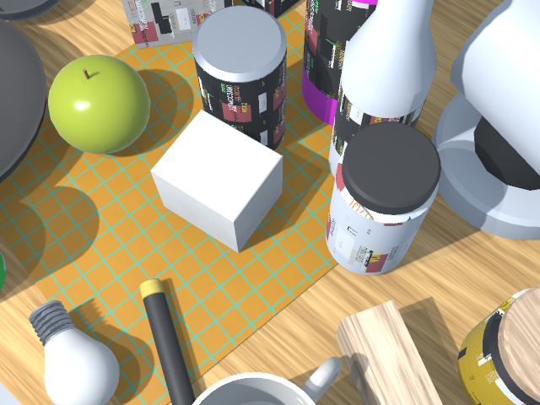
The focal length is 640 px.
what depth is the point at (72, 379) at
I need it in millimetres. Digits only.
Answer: 421
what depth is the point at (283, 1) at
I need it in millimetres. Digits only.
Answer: 593
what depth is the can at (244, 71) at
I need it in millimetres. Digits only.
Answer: 432
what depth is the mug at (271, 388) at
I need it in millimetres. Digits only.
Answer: 397
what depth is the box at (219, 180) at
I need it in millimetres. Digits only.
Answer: 463
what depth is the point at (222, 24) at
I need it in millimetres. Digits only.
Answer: 449
